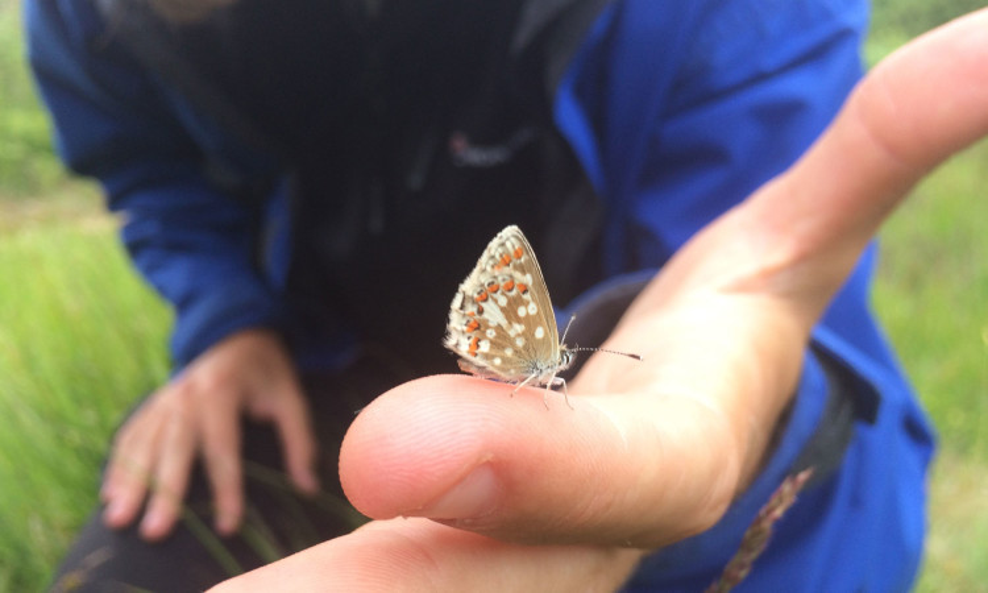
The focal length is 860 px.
### What's the depth to the spot at (619, 104)? Answer in cm. Roughly is fine.
Approximately 14 centimetres.

### Pick the nearer of the butterfly located at (510, 320) and the spot at (488, 446).
The spot at (488, 446).

### The spot at (472, 312): less than 4 centimetres from camera?
No.

### What's the depth to the spot at (709, 17)? Answer in cm. Roughly is fine.
Approximately 13 centimetres.

### Tell me the distance between the butterfly located at (510, 320) and the spot at (709, 17). Answer in cm. Roughly is fine.
Approximately 6 centimetres.

